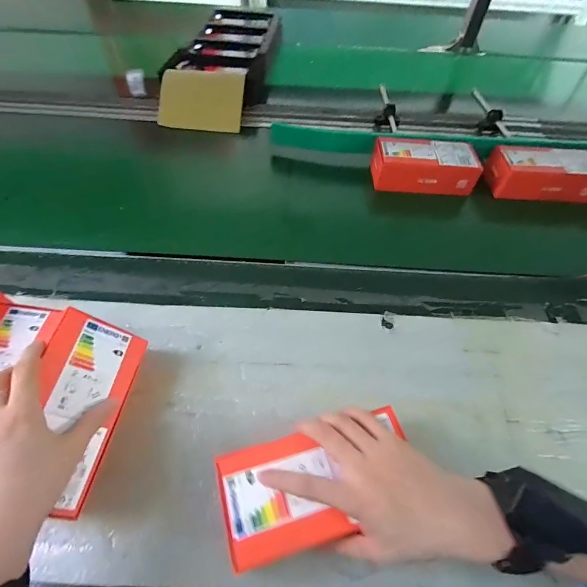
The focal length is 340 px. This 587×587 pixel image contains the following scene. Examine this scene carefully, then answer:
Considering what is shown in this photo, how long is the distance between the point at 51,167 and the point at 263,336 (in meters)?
0.639

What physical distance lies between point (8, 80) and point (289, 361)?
194.9cm

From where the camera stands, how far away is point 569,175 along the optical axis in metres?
0.622

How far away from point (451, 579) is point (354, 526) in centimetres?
11.4

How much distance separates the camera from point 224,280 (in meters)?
0.499

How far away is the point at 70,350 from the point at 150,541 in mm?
202

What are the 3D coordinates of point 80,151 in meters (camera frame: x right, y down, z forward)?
(-0.459, -0.304, 0.737)

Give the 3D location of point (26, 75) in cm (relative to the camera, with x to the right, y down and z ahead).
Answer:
(-122.1, -99.3, 157.1)

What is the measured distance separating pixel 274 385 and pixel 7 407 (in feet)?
0.838

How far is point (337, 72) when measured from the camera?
4.410 ft

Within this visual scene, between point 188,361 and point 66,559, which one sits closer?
point 66,559

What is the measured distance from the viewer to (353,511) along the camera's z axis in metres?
0.276

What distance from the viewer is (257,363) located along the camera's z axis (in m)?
0.430

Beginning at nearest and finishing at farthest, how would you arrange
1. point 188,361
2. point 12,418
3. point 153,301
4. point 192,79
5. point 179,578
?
point 12,418
point 179,578
point 188,361
point 153,301
point 192,79

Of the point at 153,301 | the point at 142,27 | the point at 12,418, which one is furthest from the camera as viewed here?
the point at 142,27

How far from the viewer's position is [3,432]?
0.256 metres

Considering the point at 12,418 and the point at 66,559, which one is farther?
the point at 66,559

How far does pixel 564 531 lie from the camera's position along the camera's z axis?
22.1cm

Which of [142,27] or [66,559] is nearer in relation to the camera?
[66,559]

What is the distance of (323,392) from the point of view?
41.1cm

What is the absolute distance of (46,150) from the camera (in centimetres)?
70.9

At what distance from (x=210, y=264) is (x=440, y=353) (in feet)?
1.129

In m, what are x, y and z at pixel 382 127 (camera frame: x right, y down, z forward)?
(0.201, -0.372, 0.788)
